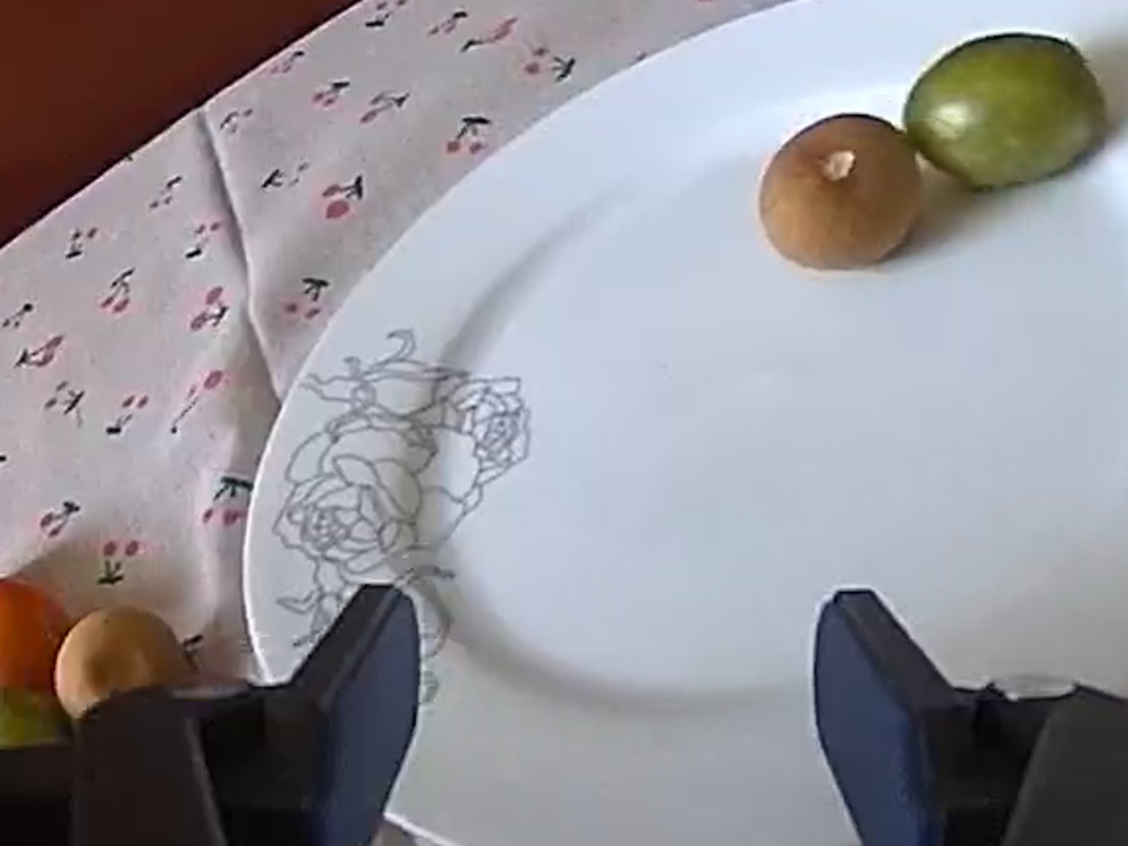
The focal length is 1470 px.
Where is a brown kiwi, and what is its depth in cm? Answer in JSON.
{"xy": [837, 202], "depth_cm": 25.8}
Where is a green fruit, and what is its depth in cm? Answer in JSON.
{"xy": [1000, 113], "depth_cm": 25.1}
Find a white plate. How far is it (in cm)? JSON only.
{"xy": [618, 442], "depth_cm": 26.2}
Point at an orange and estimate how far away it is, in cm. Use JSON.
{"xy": [14, 628], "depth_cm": 27.3}
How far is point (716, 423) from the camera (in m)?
0.255
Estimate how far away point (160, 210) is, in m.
0.421
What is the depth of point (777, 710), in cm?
20.1
